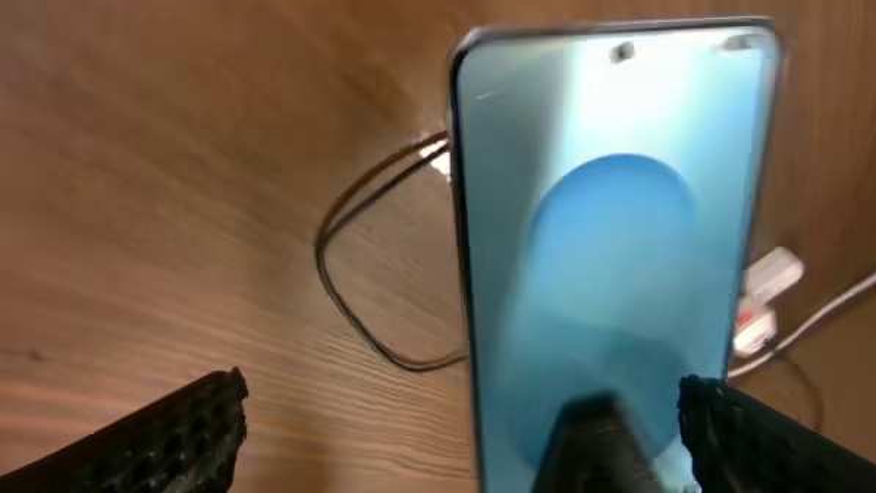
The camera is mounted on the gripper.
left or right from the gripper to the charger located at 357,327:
left
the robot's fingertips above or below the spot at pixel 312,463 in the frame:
above
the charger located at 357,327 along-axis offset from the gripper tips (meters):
0.167
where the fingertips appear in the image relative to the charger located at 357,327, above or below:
below
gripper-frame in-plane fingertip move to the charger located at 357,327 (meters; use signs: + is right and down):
[-0.070, 0.112]
